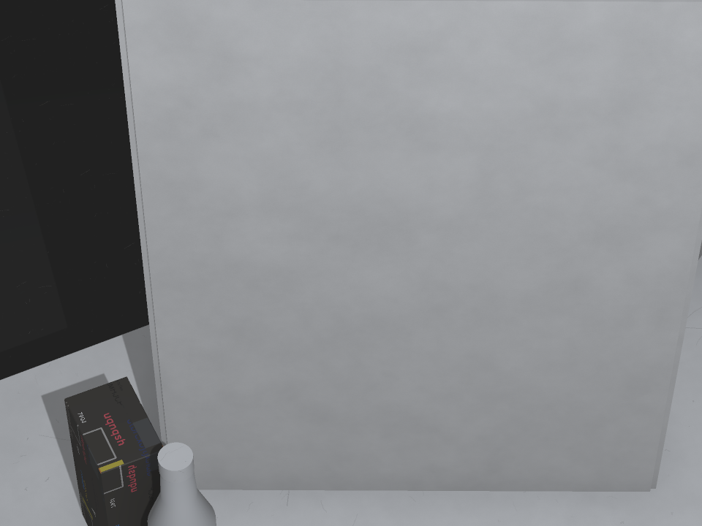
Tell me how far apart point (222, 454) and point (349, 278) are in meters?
0.278

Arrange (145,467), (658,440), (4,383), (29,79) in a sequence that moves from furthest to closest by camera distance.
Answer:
(29,79) > (4,383) > (658,440) > (145,467)

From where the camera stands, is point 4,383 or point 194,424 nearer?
point 194,424

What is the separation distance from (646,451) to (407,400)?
240mm

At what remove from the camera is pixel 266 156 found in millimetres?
1707

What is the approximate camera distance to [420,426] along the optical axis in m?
1.970

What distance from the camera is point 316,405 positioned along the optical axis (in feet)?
6.387

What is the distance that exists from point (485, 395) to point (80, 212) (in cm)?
142.0

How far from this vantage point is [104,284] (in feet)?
10.289

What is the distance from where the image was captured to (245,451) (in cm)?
199.9

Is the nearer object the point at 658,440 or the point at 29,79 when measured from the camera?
the point at 658,440

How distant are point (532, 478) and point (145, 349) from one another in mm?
425

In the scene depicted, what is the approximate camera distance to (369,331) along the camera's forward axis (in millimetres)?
1868

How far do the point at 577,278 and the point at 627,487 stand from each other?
31.2cm

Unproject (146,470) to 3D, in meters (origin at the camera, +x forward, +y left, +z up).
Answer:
(1.862, 0.180, -0.183)

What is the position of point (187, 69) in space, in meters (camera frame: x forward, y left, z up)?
(1.637, 0.127, 0.150)

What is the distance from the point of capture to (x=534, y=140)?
1.692 meters

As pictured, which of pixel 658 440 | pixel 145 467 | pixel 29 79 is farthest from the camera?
pixel 29 79

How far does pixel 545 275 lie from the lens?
1.813 metres

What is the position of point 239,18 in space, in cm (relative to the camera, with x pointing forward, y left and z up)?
(159.8, 8.4, 18.5)

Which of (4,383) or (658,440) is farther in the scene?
(4,383)

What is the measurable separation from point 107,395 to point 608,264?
462mm

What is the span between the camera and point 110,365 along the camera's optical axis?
214.9 centimetres
